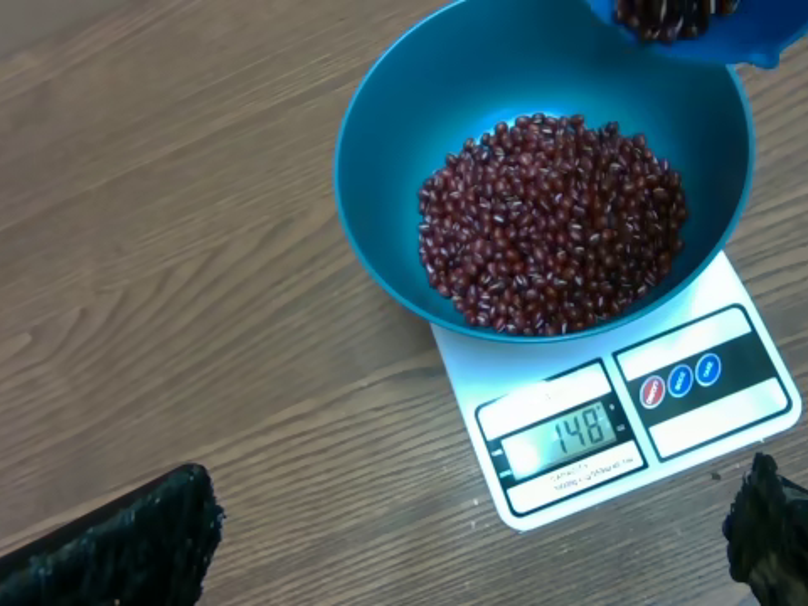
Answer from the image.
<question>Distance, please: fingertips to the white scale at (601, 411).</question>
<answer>17.9 cm</answer>
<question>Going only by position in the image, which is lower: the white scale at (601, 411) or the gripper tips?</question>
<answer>the gripper tips</answer>
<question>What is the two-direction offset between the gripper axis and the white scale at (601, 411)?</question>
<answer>5.7 cm to the right / 9.0 cm down</answer>
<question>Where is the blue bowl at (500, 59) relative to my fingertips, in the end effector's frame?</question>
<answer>0.8 cm to the right / 6.2 cm up / 23.0 cm forward</answer>
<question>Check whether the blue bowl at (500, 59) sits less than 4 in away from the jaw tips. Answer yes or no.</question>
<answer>no</answer>
